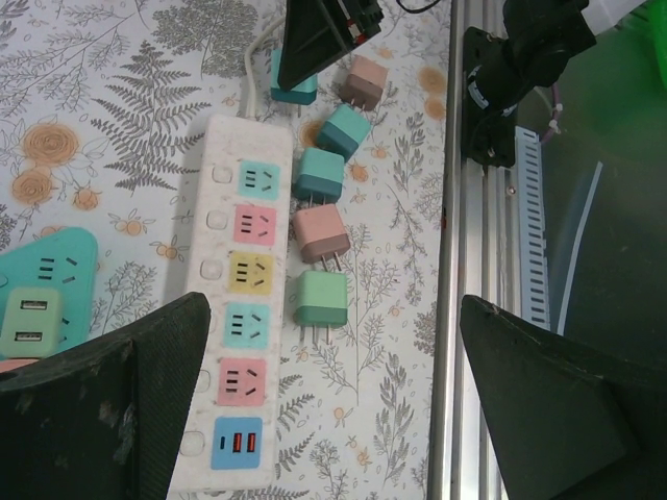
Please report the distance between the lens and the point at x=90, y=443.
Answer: approximately 78 mm
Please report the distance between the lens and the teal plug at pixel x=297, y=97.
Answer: approximately 398 mm
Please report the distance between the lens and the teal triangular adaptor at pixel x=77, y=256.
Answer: approximately 289 mm
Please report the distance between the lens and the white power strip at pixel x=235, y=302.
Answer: approximately 319 mm
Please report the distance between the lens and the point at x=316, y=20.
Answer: approximately 335 mm
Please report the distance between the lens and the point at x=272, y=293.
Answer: approximately 330 mm
